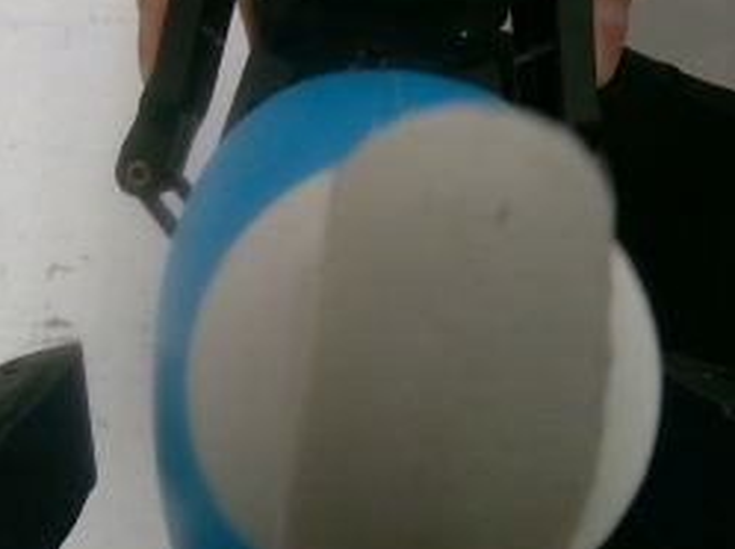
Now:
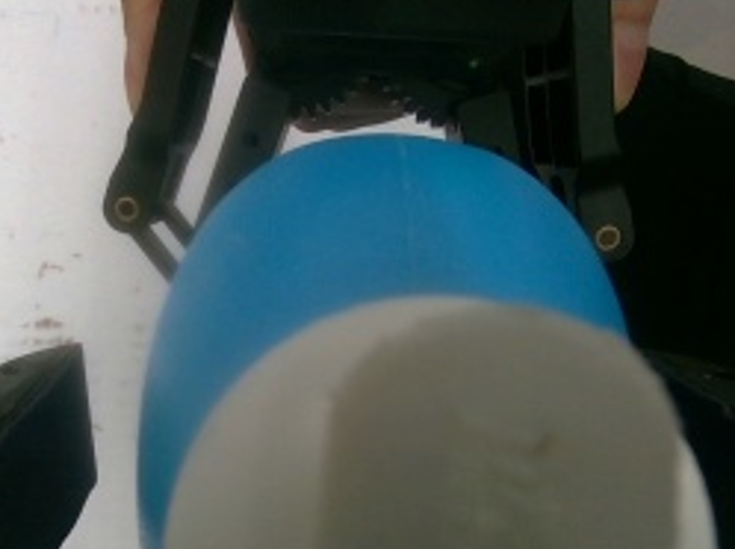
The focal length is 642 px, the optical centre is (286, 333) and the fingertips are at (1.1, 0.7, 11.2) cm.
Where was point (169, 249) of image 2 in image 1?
[175, 214]
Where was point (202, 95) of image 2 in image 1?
[209, 71]
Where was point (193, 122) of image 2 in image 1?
[200, 95]
